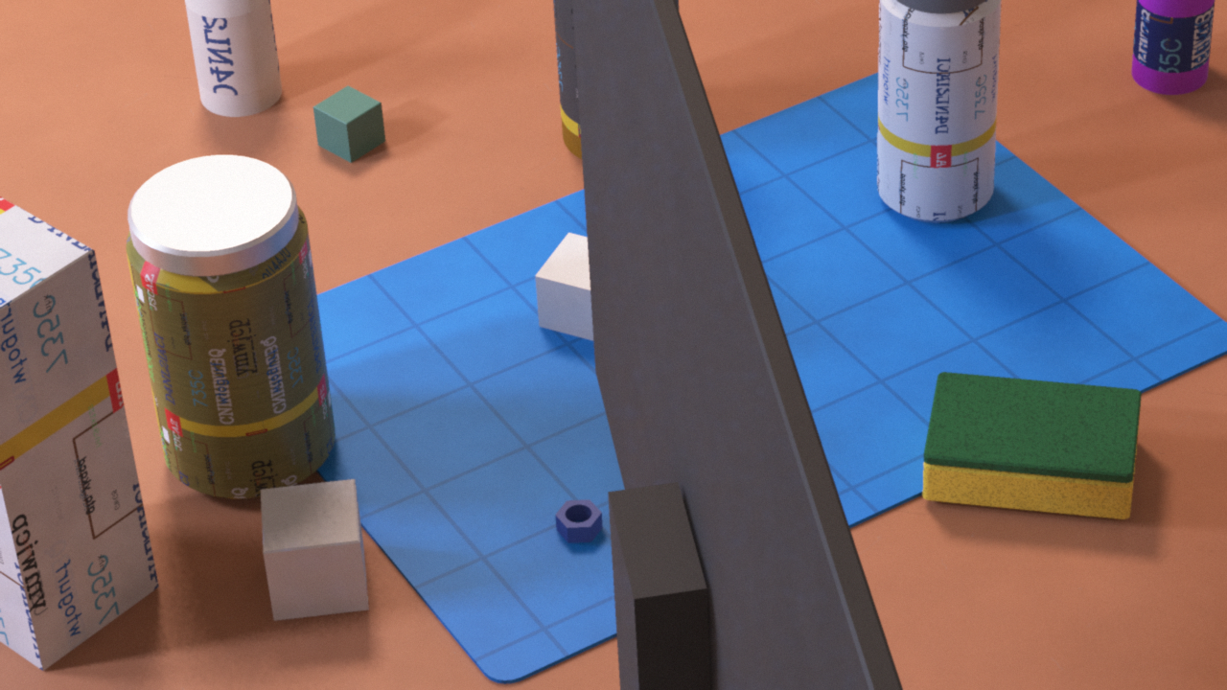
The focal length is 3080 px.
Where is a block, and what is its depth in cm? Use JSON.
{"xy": [313, 549], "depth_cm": 141.4}
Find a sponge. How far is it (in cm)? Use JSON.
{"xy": [1031, 445], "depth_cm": 146.3}
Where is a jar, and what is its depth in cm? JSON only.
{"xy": [230, 326], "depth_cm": 142.8}
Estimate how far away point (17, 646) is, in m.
1.426
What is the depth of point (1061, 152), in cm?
169.8
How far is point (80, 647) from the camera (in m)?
1.433
